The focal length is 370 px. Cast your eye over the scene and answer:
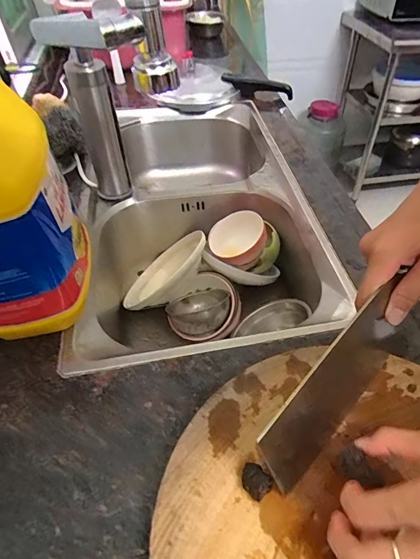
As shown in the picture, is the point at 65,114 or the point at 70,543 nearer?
the point at 70,543

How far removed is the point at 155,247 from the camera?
78.8cm

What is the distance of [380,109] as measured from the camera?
1.75 meters

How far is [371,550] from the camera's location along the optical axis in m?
0.21

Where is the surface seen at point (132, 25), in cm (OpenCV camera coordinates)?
(-7.6, -25.7, 40.3)

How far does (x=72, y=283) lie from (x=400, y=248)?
0.35 meters

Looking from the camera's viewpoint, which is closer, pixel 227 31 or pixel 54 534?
pixel 54 534

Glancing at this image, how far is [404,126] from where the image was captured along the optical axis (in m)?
1.99

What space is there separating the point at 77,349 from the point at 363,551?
36.7cm

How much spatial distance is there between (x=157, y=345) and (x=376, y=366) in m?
0.43

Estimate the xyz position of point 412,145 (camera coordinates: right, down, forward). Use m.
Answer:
(1.124, -0.735, 1.980)

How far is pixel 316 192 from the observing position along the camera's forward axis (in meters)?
0.68

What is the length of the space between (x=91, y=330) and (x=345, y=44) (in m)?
2.16

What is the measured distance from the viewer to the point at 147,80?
0.44m

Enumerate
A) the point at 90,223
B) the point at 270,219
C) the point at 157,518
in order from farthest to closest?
the point at 270,219, the point at 90,223, the point at 157,518

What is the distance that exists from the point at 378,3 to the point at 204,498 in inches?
83.00

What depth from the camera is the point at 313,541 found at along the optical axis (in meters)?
0.27

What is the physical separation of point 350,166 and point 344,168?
0.04 m

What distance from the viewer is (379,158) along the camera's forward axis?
2.05 meters

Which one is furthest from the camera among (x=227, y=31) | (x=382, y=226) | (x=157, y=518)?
(x=227, y=31)

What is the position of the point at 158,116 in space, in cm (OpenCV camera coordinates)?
(-12.3, -40.7, 98.0)

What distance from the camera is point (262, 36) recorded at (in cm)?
191.6
